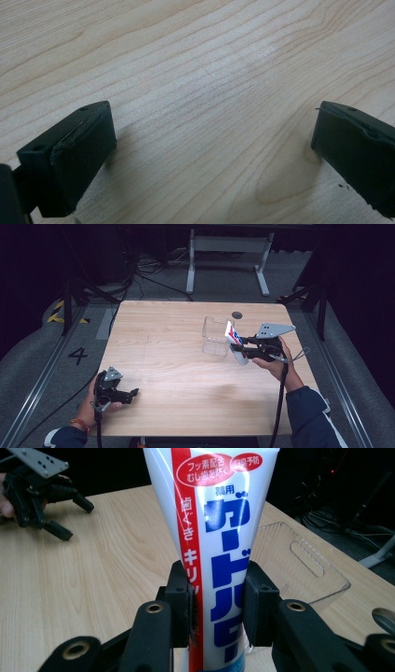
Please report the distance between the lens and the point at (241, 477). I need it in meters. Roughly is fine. 0.07 meters
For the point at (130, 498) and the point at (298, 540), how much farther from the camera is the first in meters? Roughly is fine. 0.25 meters
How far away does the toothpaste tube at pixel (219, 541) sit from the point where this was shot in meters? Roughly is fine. 0.08 meters
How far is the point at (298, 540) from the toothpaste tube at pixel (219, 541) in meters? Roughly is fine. 0.20 meters
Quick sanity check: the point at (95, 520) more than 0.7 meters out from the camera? no
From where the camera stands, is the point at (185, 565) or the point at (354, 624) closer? the point at (185, 565)
